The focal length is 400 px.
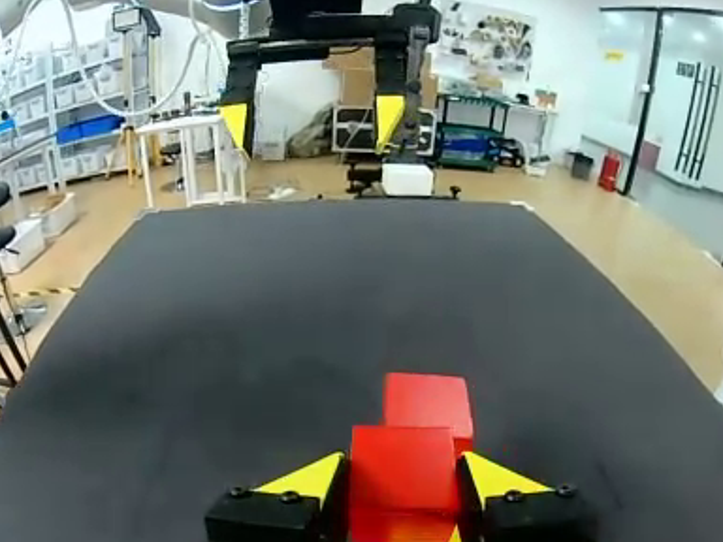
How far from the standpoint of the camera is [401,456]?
0.099 metres

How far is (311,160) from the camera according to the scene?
385.5 centimetres

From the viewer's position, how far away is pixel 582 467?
22.0cm

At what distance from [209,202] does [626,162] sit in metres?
4.208

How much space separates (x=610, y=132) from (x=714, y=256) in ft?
6.443

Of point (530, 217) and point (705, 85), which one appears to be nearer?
point (530, 217)

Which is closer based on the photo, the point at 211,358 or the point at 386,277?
the point at 211,358

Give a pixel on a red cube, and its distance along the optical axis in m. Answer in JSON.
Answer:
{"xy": [403, 469], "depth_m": 0.095}

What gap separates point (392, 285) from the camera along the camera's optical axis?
1.387 ft

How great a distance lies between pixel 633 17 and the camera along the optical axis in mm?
3023

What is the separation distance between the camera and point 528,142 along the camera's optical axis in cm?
414.8

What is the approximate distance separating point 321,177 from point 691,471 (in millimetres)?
3378

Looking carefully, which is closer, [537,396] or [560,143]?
[537,396]

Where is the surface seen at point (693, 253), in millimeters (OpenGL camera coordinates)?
(2793, 243, -2524)

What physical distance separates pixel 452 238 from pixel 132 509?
18.95 inches

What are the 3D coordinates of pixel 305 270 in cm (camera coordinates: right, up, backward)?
(-6.3, 0.2, -44.7)

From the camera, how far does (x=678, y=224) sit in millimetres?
3050

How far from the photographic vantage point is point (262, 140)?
389.9cm
